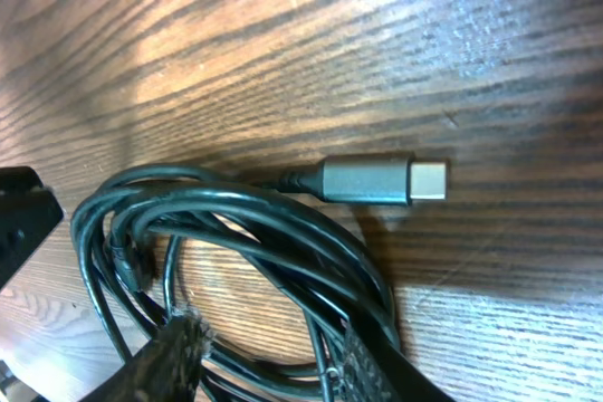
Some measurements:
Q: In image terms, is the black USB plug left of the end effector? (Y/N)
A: N
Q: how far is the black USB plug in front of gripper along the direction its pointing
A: 0.5 centimeters
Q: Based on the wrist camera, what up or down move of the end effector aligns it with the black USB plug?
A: Up 4.1 centimeters
